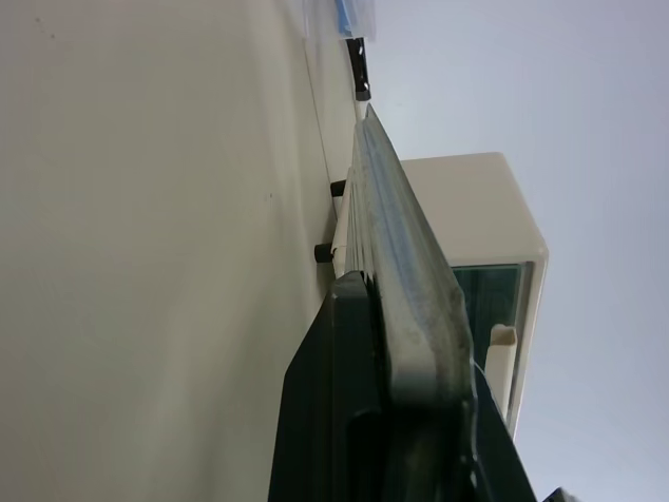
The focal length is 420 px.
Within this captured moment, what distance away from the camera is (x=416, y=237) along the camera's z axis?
0.246 ft

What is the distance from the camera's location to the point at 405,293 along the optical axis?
66 mm

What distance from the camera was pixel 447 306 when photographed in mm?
63

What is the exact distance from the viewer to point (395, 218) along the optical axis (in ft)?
0.265

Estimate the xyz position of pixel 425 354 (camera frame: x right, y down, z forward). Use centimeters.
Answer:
(1.3, 1.5, 6.0)

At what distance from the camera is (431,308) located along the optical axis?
2.49 inches

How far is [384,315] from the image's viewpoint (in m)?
0.066

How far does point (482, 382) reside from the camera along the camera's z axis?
6.5cm

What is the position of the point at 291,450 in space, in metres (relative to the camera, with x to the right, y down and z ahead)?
(-0.006, 0.028, 0.059)

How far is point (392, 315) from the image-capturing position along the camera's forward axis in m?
0.064

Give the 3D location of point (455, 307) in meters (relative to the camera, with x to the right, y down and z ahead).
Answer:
(0.018, 0.009, 0.063)

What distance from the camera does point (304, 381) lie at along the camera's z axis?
6.6cm
